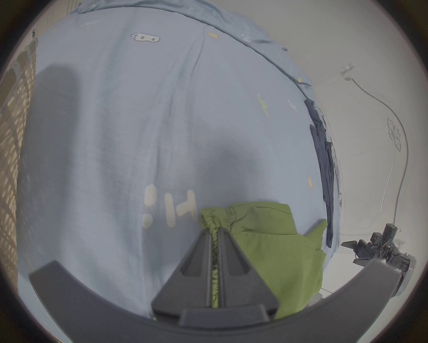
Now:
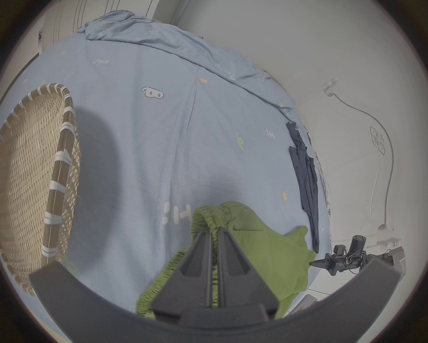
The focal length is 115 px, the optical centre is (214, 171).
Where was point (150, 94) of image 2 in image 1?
[141, 39]
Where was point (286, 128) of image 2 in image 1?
[305, 105]
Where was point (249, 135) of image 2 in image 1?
[272, 101]
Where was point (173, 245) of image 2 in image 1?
[163, 262]
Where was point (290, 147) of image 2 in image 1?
[311, 126]
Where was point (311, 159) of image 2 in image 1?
[329, 143]
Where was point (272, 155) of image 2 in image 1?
[297, 130]
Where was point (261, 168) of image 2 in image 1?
[288, 143]
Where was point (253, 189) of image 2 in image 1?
[282, 169]
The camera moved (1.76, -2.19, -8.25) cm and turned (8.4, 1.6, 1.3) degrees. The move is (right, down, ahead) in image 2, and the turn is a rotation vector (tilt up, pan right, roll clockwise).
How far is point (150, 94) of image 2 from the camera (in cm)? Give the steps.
Match in image 1: (141, 39)
Lens distortion: too large to triangulate
Estimated depth: about 20.1 cm
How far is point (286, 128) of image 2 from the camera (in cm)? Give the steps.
Match in image 1: (305, 105)
Lens distortion: too large to triangulate
Estimated depth: about 56.2 cm
